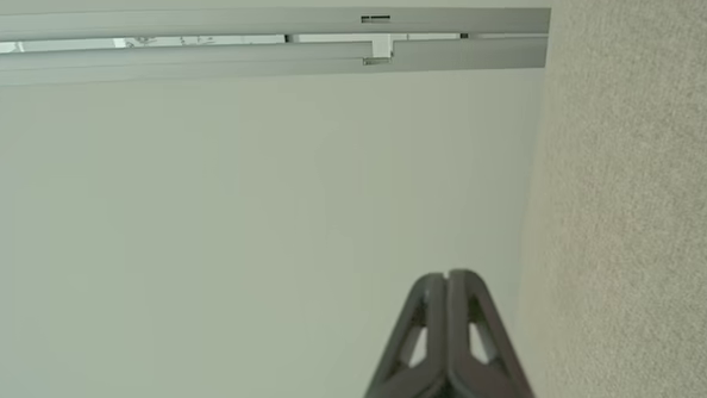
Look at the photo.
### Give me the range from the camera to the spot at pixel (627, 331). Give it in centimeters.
28.2cm

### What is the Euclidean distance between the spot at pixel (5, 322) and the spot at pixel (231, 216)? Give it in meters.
0.387m

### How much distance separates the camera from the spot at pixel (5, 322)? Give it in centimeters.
91.8cm

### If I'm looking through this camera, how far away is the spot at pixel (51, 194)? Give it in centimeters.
83.1cm

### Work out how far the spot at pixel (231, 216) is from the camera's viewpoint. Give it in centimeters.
85.0cm

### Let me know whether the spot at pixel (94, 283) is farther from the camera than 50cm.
yes

